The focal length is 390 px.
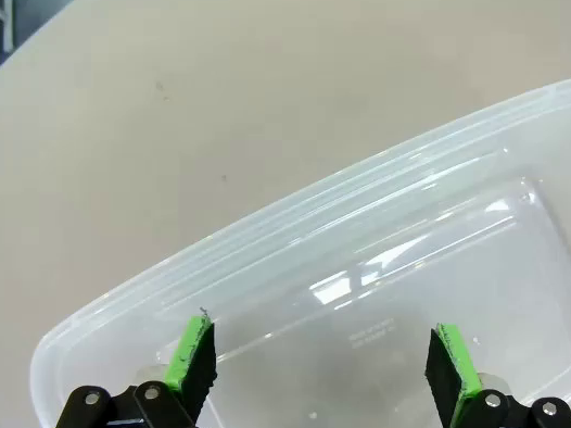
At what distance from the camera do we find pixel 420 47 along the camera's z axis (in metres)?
0.23

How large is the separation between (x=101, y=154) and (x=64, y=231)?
0.06m

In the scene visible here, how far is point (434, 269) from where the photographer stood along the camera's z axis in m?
0.20

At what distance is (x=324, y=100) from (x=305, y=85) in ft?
0.05

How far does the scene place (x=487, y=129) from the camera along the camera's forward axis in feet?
0.69

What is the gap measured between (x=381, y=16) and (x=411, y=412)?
0.801 feet

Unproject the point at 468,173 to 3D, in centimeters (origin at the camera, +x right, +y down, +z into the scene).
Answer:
(10.6, -2.5, 21.1)

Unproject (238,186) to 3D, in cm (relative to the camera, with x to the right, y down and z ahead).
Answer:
(-2.7, -1.6, 22.4)

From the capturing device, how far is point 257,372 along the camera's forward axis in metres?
0.20

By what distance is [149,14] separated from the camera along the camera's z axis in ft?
0.83

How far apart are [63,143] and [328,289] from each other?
8.03 inches

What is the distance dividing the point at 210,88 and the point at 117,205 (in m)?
0.09

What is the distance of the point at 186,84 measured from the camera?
0.788ft

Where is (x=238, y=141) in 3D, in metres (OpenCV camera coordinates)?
(-0.028, -0.043, 0.230)

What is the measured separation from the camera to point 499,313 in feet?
0.64

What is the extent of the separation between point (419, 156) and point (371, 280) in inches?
2.95

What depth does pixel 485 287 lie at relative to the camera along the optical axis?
198 mm

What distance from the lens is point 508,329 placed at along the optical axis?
0.631 feet
